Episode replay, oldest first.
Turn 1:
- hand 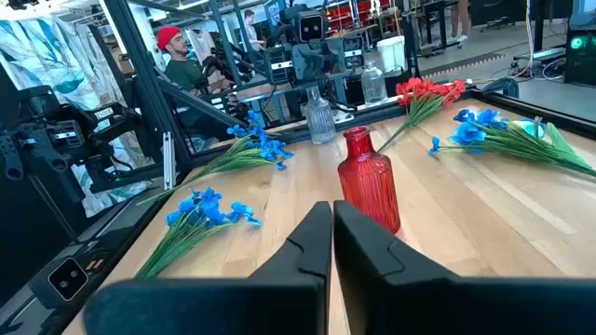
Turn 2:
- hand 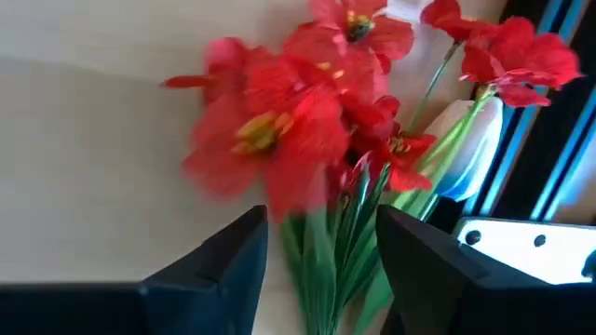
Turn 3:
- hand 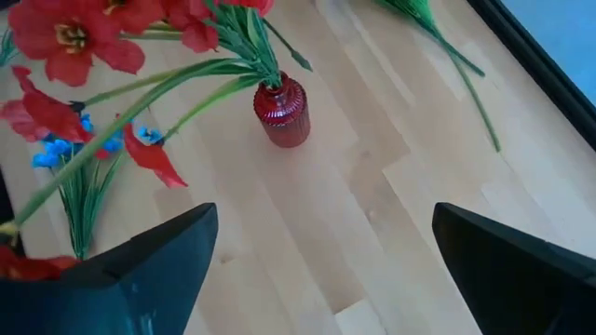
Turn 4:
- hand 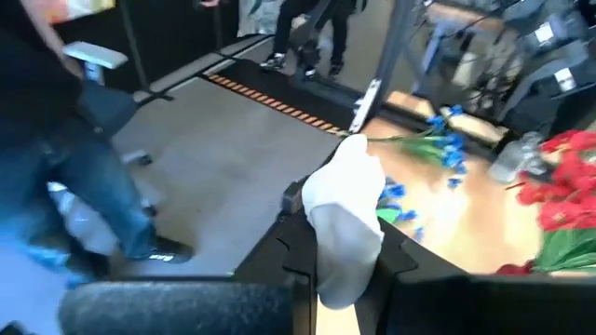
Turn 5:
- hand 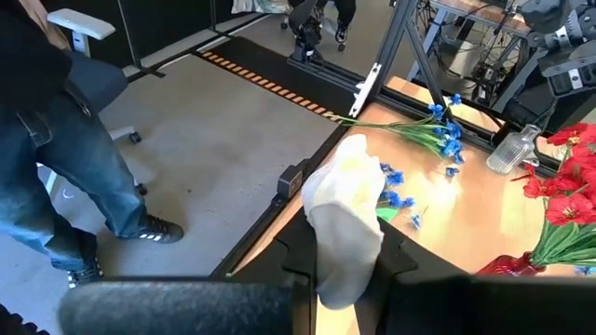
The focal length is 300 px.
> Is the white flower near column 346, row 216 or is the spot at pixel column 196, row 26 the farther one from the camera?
the spot at pixel column 196, row 26
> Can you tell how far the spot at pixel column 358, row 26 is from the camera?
3.114 m
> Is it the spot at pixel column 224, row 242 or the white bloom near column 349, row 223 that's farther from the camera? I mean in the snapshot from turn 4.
the spot at pixel column 224, row 242
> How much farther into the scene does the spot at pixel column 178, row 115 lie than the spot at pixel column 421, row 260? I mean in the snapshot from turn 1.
0.708 m
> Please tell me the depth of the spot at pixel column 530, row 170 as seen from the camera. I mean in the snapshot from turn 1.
0.370 m
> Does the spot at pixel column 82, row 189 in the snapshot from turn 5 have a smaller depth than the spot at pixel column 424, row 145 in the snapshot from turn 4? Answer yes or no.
no
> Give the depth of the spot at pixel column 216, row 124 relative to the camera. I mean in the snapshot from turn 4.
2.182 m
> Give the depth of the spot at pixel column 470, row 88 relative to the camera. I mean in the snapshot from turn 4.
2.387 m
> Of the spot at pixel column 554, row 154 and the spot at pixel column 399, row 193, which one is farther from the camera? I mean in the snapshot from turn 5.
the spot at pixel column 554, row 154
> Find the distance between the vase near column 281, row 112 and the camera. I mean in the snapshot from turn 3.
0.305 m
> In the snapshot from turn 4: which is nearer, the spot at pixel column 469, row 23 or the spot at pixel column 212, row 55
the spot at pixel column 469, row 23
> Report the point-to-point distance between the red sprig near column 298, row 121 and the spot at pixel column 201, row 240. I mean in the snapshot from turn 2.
0.073 m
